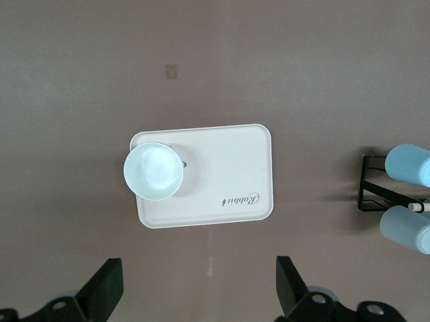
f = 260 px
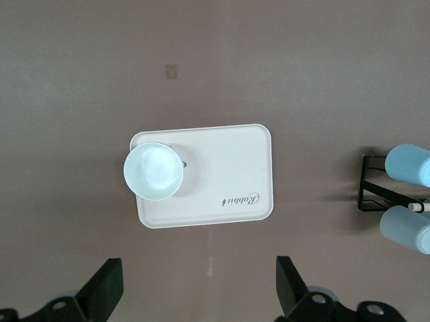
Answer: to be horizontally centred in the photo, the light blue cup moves left.
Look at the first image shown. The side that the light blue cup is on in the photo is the right.
